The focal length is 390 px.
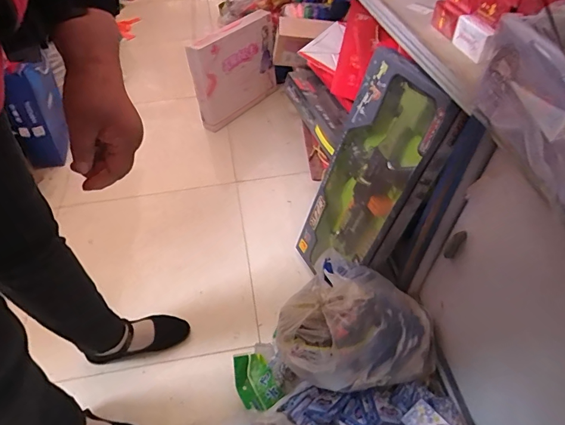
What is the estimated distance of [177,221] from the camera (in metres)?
1.215

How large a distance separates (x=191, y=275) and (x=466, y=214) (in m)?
0.735

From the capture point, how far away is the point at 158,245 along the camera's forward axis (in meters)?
1.164

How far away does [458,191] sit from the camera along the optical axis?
2.187 feet

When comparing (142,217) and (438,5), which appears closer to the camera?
(438,5)

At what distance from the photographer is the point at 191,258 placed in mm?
1131

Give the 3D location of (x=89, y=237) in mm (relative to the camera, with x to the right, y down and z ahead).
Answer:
(-580, 76, 1160)

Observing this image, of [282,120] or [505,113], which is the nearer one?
[505,113]

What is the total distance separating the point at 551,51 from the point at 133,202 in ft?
3.792

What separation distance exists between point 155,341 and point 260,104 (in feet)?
3.172

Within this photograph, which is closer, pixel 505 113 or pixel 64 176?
pixel 505 113

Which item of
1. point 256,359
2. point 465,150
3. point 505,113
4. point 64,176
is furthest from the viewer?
point 64,176

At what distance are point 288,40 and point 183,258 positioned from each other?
737mm

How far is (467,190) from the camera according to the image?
0.633 metres

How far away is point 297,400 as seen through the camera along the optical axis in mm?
817

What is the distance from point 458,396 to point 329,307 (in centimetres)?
31.0

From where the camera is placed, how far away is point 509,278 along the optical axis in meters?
0.614

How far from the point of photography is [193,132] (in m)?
1.578

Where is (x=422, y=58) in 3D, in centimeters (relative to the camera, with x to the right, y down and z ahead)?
(24.3, -26.7, 67.0)

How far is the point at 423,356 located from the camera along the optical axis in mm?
756

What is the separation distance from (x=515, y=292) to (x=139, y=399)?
2.515ft

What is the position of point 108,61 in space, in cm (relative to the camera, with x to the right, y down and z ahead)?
(-17.1, -14.7, 37.8)

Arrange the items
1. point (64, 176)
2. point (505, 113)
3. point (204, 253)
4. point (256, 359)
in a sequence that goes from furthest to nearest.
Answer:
point (64, 176)
point (204, 253)
point (256, 359)
point (505, 113)
